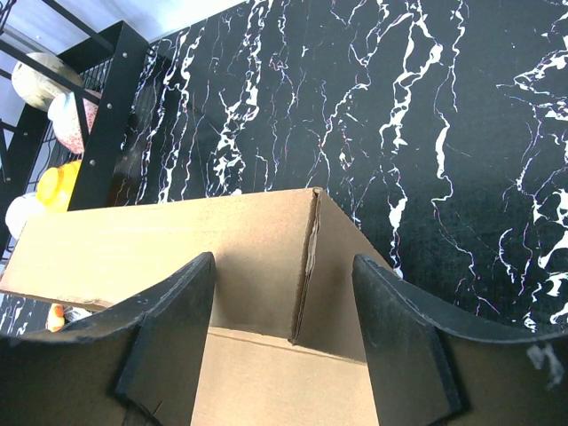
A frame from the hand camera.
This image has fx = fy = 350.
**I'm trying to tell which is farther from the camera, the spot at (x=414, y=75) or the spot at (x=512, y=95).**
That would be the spot at (x=414, y=75).

**What's the z-distance of the spot at (x=390, y=230) from the camera? Answer in centimetres.**
I'd say 30.4 cm.

**Distance from the spot at (x=343, y=172) to the spot at (x=512, y=95)? Answer in centimetres.**
My estimate is 15.4 cm.

**Which is at less depth: the spot at (x=343, y=172) or the spot at (x=435, y=264)?**
It looks like the spot at (x=435, y=264) is nearer.

